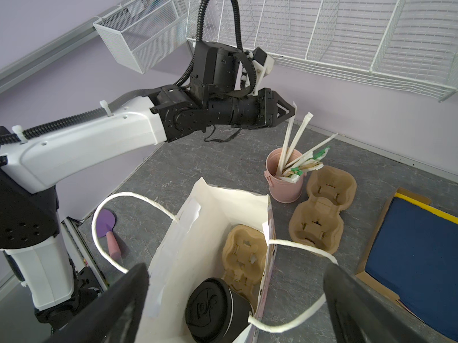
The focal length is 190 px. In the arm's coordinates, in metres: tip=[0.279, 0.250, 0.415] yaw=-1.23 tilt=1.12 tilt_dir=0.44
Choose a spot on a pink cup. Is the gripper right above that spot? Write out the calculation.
Pink cup: pixel (286, 192)
Going straight down, the gripper lands at: (274, 308)
Offset right in the picture ≈ 0.063 m
Offset up in the picture ≈ 0.222 m
Picture right, in the arm's axes = (cos(yaw), sin(yaw)) = (cos(-1.23), sin(-1.23)) = (0.334, -0.942)
Picture up, in the arm's axes = (-sin(yaw), cos(yaw)) = (0.942, 0.334)
Move = offset right · picture right + offset up · picture up = 0.063 · (0.334, -0.942) + 0.222 · (0.942, 0.334) = (0.230, 0.015) m
Goal = tip + move = (0.279, 0.250) + (0.230, 0.015) = (0.509, 0.265) m
Distance to move = √(0.230² + 0.015²) = 0.230 m
Lined up (within 0.02 m)? 0.230 ≥ 0.02, so no
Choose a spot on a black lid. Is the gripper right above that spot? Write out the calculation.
Black lid: pixel (209, 301)
Going straight down, the gripper lands at: (274, 308)
Offset right in the picture ≈ -0.100 m
Offset up in the picture ≈ 0.006 m
Picture right, in the arm's axes = (cos(yaw), sin(yaw)) = (cos(-1.23), sin(-1.23)) = (0.334, -0.942)
Picture up, in the arm's axes = (-sin(yaw), cos(yaw)) = (0.942, 0.334)
Move = offset right · picture right + offset up · picture up = -0.100 · (0.334, -0.942) + 0.006 · (0.942, 0.334) = (-0.028, 0.096) m
Goal = tip + move = (0.279, 0.250) + (-0.028, 0.096) = (0.251, 0.346) m
Distance to move = √((-0.028)² + 0.096²) = 0.100 m
Lined up (within 0.02 m)? 0.100 ≥ 0.02, so no
